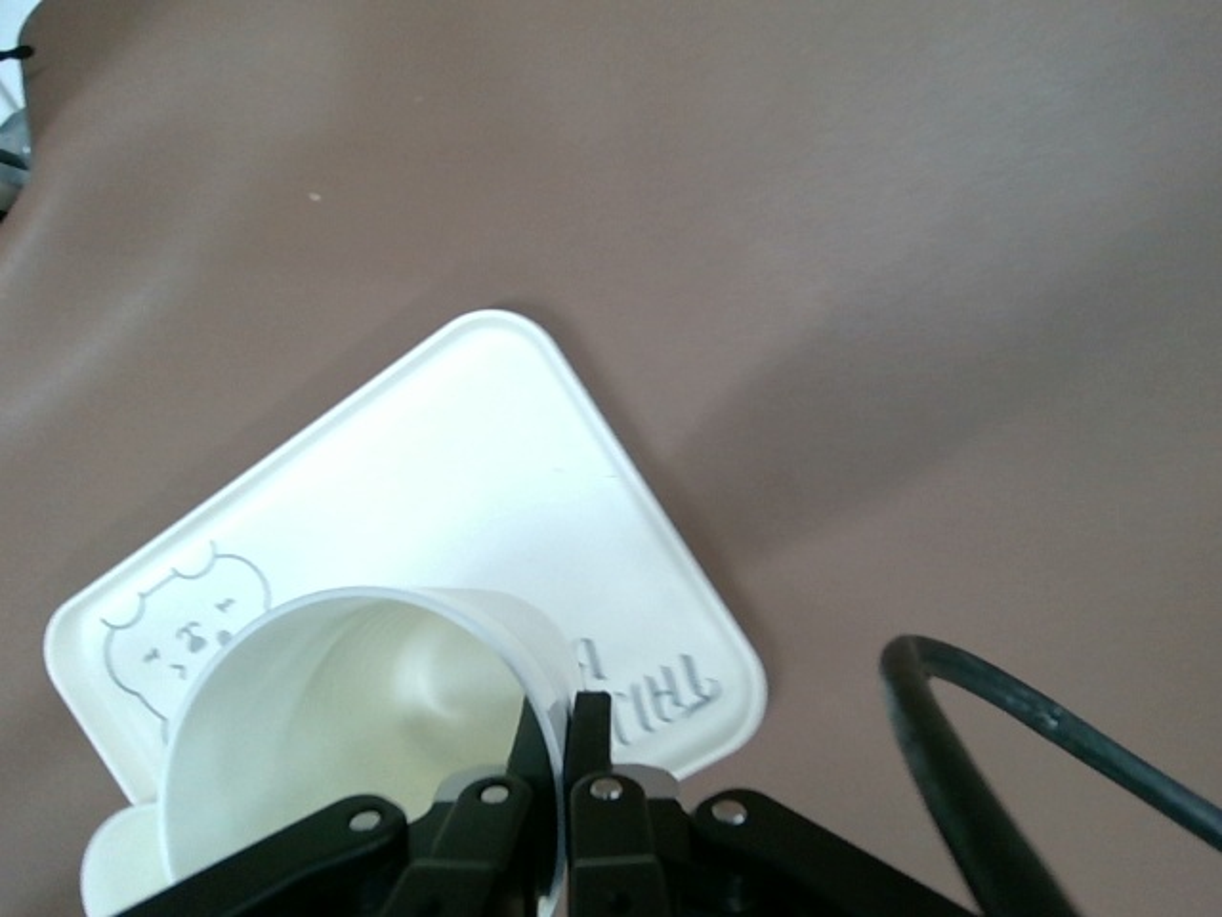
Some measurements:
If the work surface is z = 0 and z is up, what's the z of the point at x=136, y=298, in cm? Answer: Its height is 0.0 cm.
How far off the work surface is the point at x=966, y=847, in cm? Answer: It's 20.1 cm up.
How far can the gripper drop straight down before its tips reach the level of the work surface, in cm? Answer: I'd estimate 16.7 cm.
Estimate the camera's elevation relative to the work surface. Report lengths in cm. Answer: The camera is at 32.1 cm.
